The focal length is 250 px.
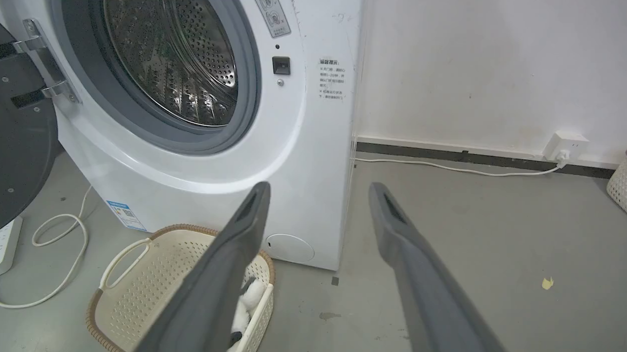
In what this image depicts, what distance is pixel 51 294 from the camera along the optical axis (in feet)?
1.838

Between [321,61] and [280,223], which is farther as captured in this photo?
[280,223]

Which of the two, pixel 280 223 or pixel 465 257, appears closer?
pixel 280 223

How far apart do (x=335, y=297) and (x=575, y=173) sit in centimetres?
96.0

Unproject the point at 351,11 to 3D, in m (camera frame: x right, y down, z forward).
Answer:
(0.038, -0.165, 0.241)

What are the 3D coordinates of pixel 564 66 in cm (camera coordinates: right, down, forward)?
(70.7, -31.0, 65.1)

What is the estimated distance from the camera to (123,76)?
18.02 inches

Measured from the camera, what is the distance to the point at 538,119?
2.463 ft

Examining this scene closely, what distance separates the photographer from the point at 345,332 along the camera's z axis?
1.637 feet

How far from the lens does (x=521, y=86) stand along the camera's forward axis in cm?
70.6

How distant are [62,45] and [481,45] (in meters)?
0.932

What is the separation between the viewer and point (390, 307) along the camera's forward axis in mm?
534

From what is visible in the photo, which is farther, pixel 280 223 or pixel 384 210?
pixel 280 223

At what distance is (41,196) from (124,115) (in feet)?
2.547

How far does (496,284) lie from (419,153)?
487mm

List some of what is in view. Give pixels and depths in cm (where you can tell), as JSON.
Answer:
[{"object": "white power strip", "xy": [3, 245]}, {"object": "narrow black skirting strip", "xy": [444, 155], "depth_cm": 88.8}, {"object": "small yellow scrap", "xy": [547, 283], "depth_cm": 55.4}, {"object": "white plastic socket block", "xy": [564, 144], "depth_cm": 75.4}, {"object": "looped white cord", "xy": [86, 234]}, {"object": "plain white painted wall", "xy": [484, 73], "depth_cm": 70.6}]

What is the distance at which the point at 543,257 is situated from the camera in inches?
23.79

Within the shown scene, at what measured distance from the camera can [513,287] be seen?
1.818ft
